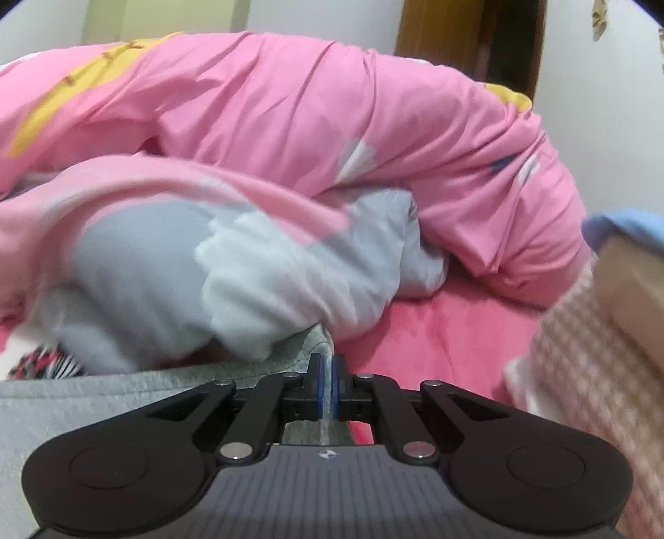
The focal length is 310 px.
Query: depth from camera for the point at (193, 426)
Result: 2.4 inches
Query: depth from camera for the point at (215, 274)
Result: 5.3 inches
Query: depth from camera for the point at (315, 195)
Result: 10.9 inches
Query: depth from camera for the point at (429, 272)
Result: 12.9 inches
Query: depth from camera for the point at (518, 264)
Result: 12.5 inches
Query: depth from camera for the point at (136, 51)
Result: 8.2 inches
Query: i need the depth for the point at (564, 202)
Result: 11.3 inches
